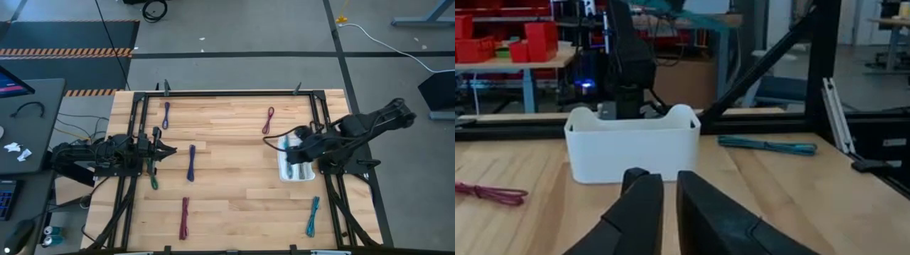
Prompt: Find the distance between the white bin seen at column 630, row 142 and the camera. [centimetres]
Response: The depth is 54.9 centimetres.

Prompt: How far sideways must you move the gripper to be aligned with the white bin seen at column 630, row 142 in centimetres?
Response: Probably 2.4 centimetres to the left.

